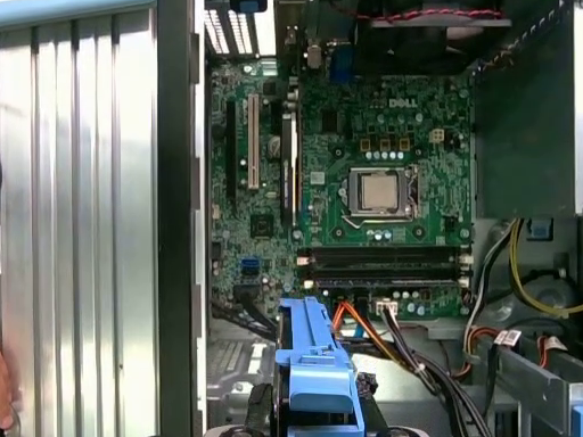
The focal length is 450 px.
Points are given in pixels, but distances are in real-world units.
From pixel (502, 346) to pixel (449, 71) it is 22.4 centimeters.
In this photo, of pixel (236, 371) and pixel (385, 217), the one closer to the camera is pixel (236, 371).
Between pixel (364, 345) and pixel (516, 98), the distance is 23.2 centimeters.
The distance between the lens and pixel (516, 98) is 35.7 centimeters.
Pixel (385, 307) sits 39.6 centimeters from the camera.
